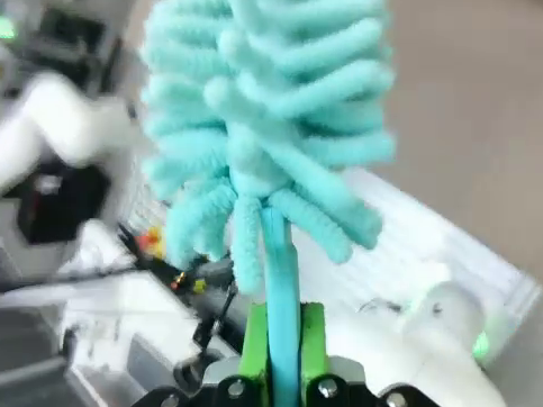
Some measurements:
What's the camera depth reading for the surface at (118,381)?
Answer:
1.04 m
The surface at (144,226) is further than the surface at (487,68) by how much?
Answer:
0.60 m
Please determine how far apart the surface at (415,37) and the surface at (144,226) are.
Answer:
0.88 m
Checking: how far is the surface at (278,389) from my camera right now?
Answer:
0.11 m
